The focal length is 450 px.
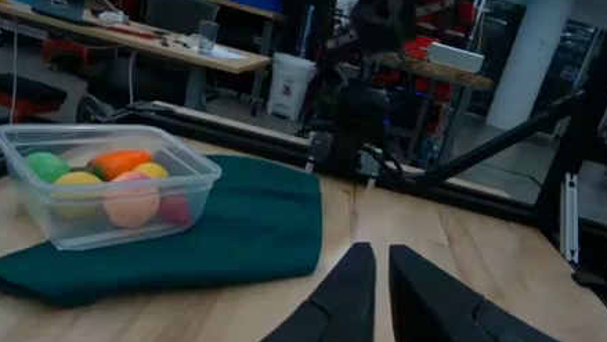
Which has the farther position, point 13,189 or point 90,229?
point 13,189

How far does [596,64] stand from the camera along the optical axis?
67.6cm

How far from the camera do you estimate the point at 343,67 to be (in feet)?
2.271

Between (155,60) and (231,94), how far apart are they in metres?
2.209

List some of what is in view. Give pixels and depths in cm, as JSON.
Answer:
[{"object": "produce", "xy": [132, 204], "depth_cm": 42.3}]

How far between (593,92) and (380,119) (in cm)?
34.2

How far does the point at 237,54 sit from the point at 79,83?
68.54 inches

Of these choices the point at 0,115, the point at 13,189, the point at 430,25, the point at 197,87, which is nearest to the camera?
the point at 13,189

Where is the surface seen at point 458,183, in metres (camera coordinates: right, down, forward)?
(0.306, 0.025, 0.861)

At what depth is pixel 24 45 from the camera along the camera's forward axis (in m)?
4.347

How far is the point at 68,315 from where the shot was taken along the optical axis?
1.126ft

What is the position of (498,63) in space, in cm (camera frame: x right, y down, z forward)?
(238.1, -131.7, 532.3)

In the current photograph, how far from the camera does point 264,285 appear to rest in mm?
430

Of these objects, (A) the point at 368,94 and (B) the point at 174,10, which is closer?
(A) the point at 368,94

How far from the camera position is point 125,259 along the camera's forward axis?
1.329 ft

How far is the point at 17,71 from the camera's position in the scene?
138.54 inches

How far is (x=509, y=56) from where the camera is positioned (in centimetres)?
528.1

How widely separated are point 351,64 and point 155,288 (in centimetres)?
46.2
